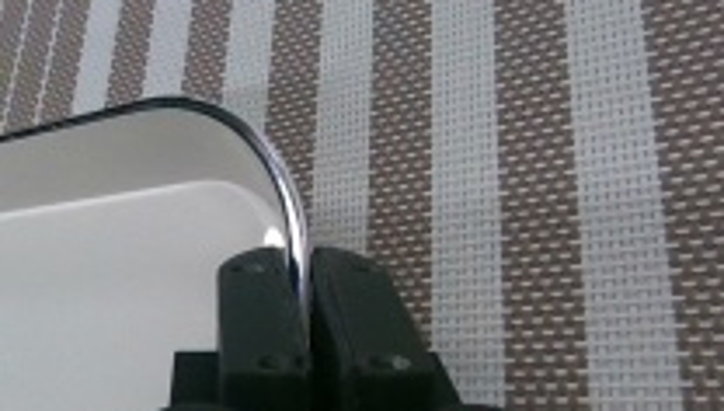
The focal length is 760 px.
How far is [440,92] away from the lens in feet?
0.455

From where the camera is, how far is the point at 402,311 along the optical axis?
0.086 m

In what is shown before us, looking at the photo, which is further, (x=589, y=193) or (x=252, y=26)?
(x=252, y=26)

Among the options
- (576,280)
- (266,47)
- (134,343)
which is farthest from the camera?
(266,47)

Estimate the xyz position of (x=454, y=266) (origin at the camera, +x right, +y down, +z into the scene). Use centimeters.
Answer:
(1.4, 1.0, 12.5)

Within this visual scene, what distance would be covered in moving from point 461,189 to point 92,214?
8.1 cm

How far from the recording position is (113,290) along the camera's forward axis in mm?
150

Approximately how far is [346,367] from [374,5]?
0.095 metres

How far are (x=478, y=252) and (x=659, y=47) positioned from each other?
4.1 centimetres

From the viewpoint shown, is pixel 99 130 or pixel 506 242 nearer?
pixel 506 242

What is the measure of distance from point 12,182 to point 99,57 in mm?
39

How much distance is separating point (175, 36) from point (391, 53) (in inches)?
2.22

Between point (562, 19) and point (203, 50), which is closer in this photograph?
point (562, 19)

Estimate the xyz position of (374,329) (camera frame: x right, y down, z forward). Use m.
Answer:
(0.001, 0.013, 0.082)

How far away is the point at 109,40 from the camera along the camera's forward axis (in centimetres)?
18.3

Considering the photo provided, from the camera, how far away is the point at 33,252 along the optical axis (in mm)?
163

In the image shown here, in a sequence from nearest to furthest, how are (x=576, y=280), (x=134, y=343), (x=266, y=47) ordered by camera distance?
1. (x=576, y=280)
2. (x=134, y=343)
3. (x=266, y=47)

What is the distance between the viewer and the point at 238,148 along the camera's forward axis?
0.133 m

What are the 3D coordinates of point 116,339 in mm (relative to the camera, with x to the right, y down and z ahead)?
(-48, 26, 142)

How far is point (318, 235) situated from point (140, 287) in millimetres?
38

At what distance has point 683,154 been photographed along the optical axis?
118mm

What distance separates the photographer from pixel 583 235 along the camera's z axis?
0.119 m

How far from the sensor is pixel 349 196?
0.137m
